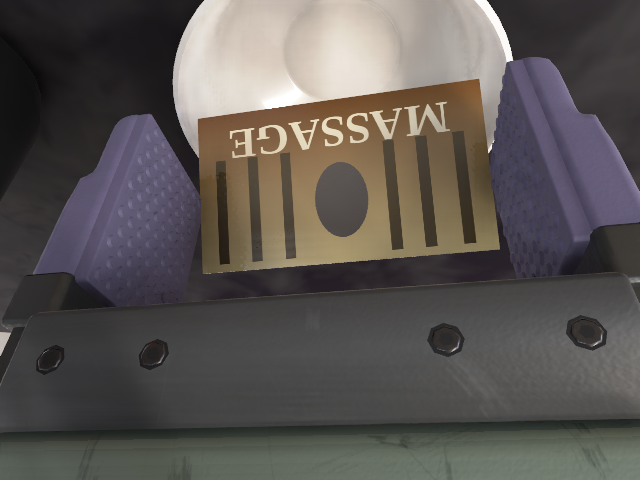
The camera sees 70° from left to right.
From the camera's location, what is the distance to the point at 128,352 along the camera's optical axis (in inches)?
2.77

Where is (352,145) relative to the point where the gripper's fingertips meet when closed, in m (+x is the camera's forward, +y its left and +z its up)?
(0.011, -0.007, 0.002)

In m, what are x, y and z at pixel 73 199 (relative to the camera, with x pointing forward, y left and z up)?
(0.105, 0.057, 0.009)

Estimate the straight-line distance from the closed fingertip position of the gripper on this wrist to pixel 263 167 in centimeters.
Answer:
2.6

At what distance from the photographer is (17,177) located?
0.270 meters

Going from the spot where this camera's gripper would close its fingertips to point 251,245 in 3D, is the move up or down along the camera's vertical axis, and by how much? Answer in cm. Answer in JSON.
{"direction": "down", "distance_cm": 2.9}

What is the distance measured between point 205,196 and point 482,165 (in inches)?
3.36

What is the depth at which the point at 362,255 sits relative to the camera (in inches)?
5.31

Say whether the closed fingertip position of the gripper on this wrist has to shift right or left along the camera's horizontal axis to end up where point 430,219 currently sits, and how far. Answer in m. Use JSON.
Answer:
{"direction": "right", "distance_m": 0.029}

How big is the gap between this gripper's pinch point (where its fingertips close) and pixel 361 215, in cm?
2.3

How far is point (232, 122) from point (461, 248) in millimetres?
82

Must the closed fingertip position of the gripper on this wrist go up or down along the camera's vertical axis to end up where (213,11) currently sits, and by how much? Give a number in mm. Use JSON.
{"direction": "up", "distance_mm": 41}

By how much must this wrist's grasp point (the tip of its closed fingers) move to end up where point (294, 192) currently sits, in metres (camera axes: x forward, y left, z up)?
(0.012, 0.011, -0.012)

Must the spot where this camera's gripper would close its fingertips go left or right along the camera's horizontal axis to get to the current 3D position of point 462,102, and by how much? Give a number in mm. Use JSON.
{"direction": "right", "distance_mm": 40}

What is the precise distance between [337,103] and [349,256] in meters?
0.048

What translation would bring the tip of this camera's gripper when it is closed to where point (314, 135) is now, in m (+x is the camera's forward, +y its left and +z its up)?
(0.013, 0.004, 0.006)

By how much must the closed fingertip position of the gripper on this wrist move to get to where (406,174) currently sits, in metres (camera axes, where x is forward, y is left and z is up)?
(0.007, -0.023, -0.008)

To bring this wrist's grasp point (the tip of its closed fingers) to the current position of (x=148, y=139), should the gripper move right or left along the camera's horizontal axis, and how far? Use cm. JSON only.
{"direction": "left", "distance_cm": 4.7}

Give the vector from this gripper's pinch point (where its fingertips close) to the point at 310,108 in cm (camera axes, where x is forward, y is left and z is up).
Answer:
(1.5, 0.6, 1.4)

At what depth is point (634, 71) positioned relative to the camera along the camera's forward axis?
7.99 inches
